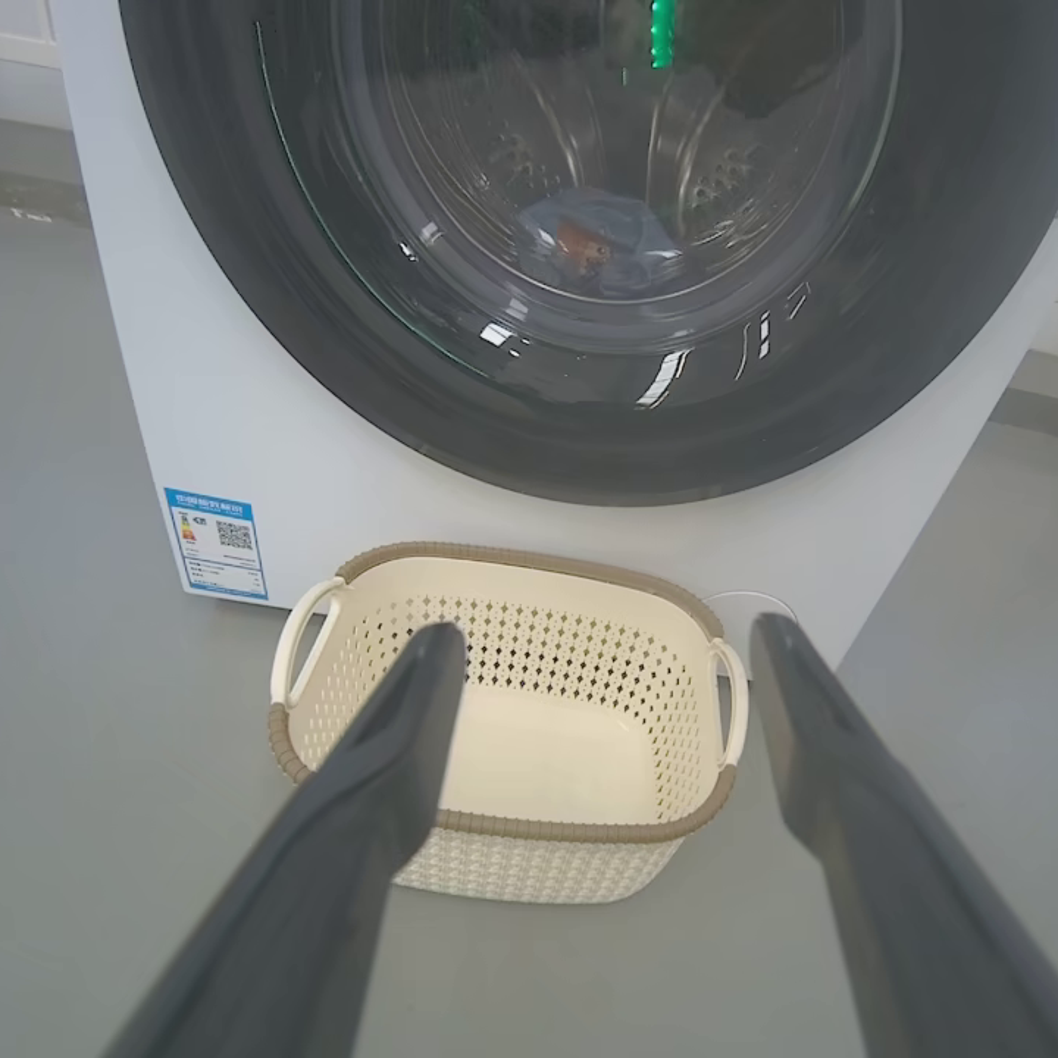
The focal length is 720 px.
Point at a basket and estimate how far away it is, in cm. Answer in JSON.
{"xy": [591, 769], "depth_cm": 55.4}
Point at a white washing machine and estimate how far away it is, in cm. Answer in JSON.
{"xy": [585, 269], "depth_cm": 43.8}
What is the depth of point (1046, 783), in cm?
63.7
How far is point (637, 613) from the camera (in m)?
0.543
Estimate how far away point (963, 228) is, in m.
0.371
